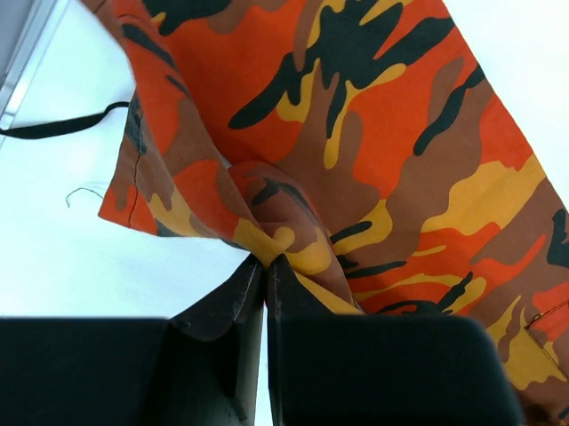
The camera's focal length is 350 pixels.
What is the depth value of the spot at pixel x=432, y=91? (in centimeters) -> 27.0 cm.
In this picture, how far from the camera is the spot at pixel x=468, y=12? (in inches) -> 9.9 in.
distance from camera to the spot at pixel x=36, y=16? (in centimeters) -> 22.2 cm.
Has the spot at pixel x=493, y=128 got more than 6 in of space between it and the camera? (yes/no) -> Yes.
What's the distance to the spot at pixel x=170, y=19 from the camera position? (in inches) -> 9.0 in.
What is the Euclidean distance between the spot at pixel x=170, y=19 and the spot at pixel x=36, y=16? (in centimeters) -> 8.4 cm.
